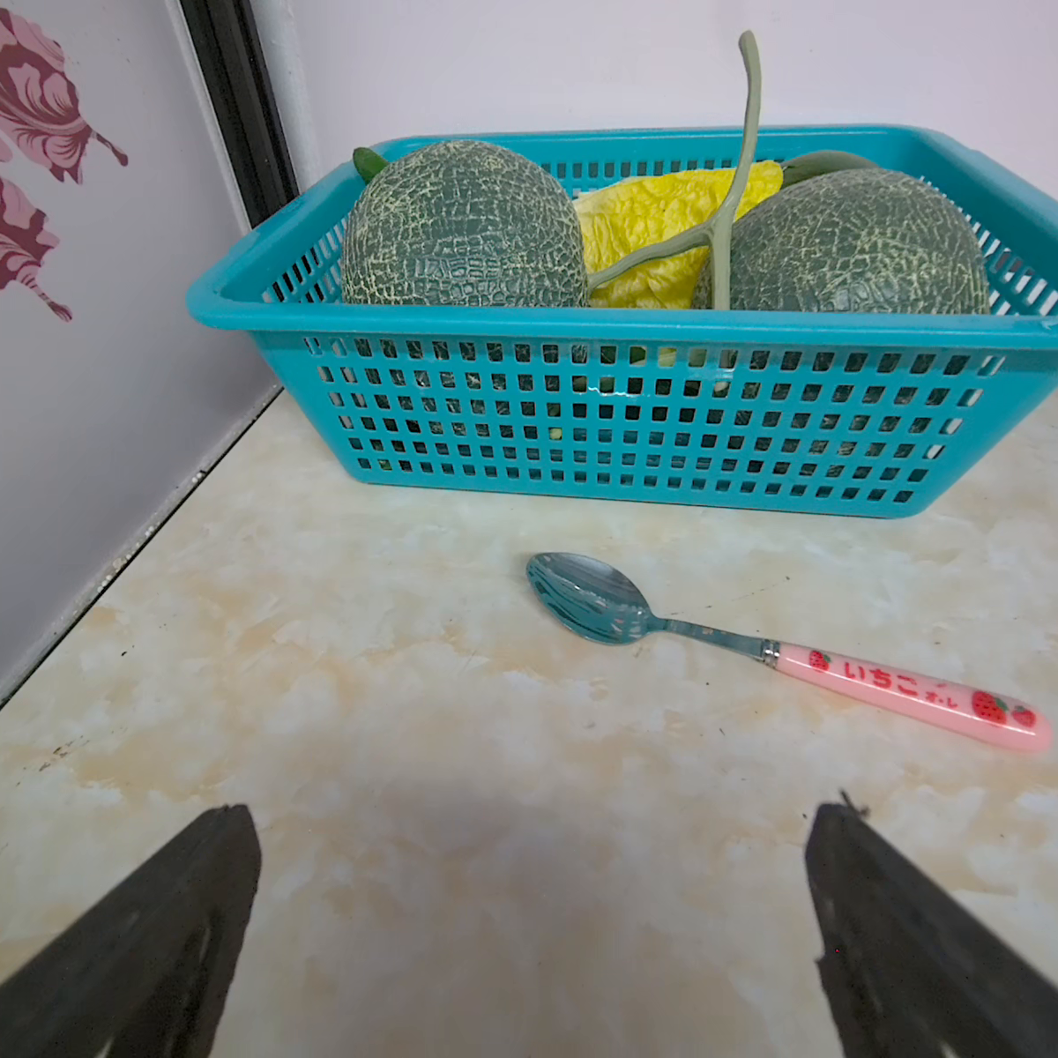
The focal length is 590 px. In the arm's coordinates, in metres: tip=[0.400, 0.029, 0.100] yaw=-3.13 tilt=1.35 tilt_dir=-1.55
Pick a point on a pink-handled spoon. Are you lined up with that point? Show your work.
Pink-handled spoon: at (594, 600)
Spot straight below the gripper: (530, 1002)
Error right in the image ~ 0.027 m
Error up in the image ~ 0.106 m
Image right, in the arm's axes = (cos(yaw), sin(yaw)) = (cos(-3.13), sin(-3.13)) = (-1.000, -0.012)
Image up, in the arm's axes = (-sin(yaw), cos(yaw)) = (0.012, -1.000)
Move = error right * image right + error up * image up = 0.027 * (-1.000, -0.012) + 0.106 * (0.012, -1.000) = (-0.026, -0.106) m
Target = tip + move = (0.400, 0.029) + (-0.026, -0.106) = (0.374, -0.077) m
Distance to move = sqrt((-0.026)**2 + (-0.106)**2) = 0.109 m
Lined up (within 0.02 m)? 0.109 >= 0.02, so no
